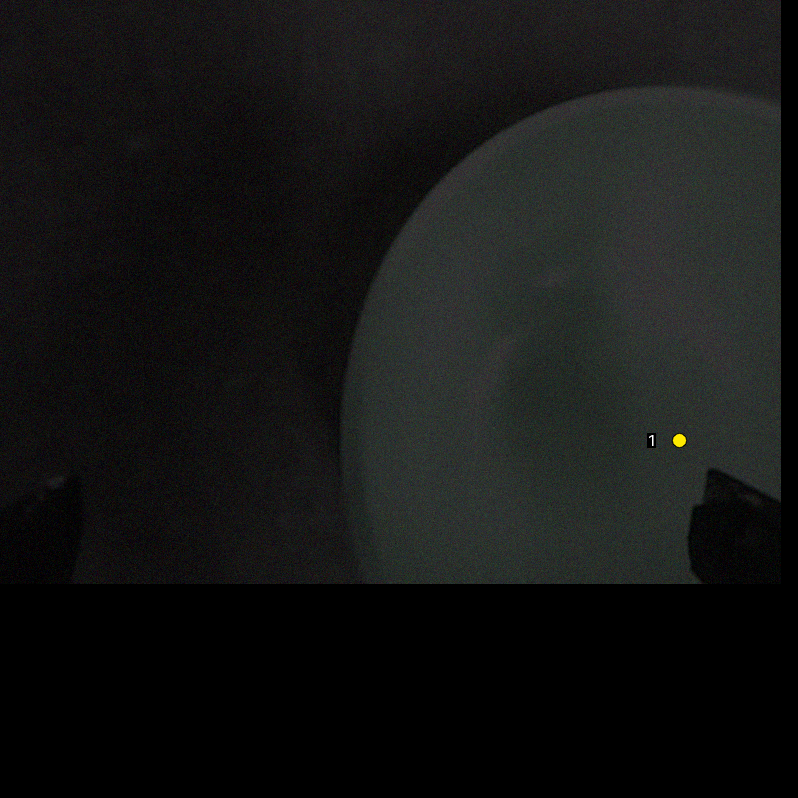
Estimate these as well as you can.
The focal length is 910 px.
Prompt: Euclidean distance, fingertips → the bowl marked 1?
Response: 10.8 cm

